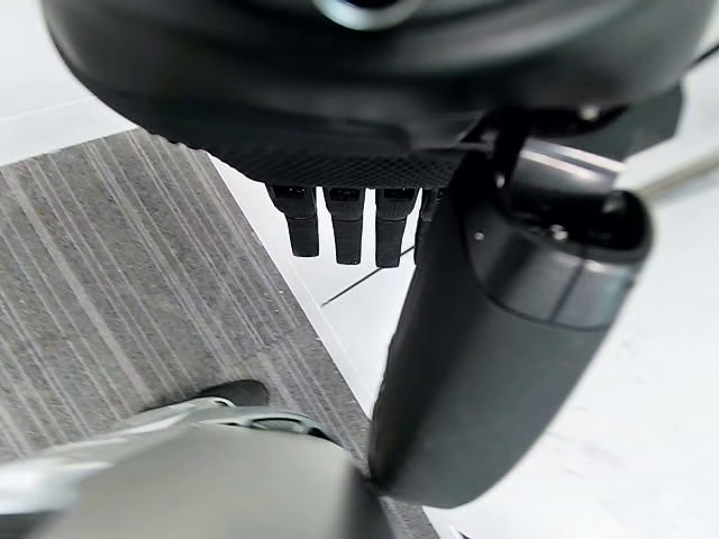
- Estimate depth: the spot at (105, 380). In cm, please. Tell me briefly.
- The spot at (105, 380) sits 51.6 centimetres from the camera.
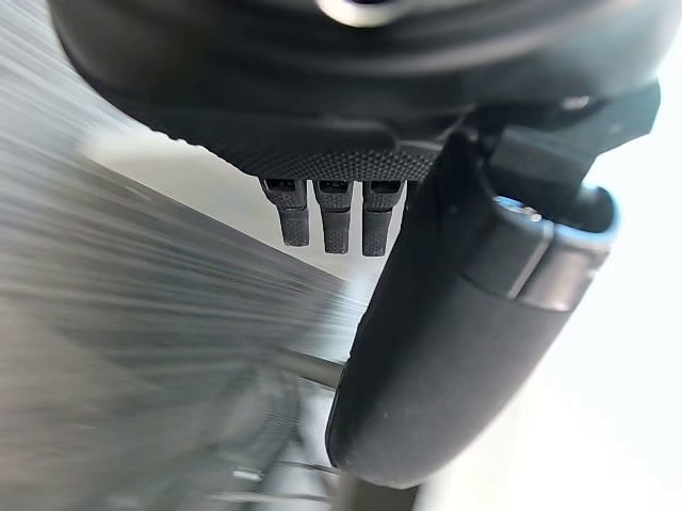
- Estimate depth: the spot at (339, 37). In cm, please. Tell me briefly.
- The spot at (339, 37) sits 3.9 centimetres from the camera.
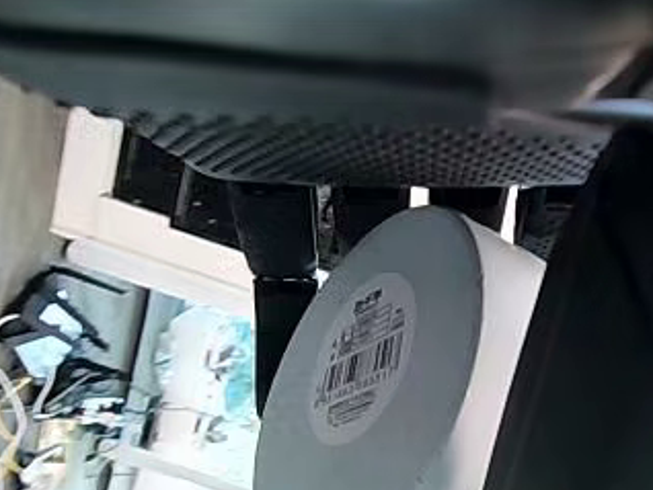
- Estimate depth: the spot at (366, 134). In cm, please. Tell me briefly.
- The spot at (366, 134) sits 8.8 centimetres from the camera.
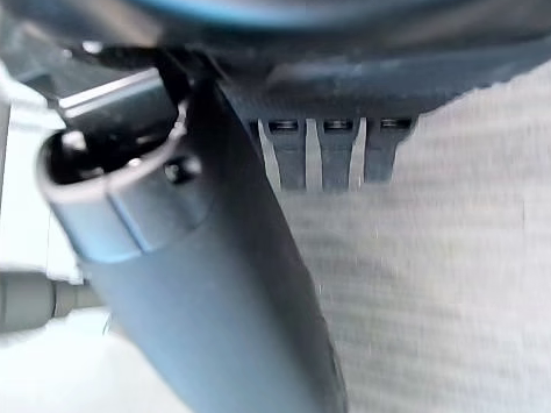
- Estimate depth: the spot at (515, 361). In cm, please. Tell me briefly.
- The spot at (515, 361) sits 50.8 centimetres from the camera.
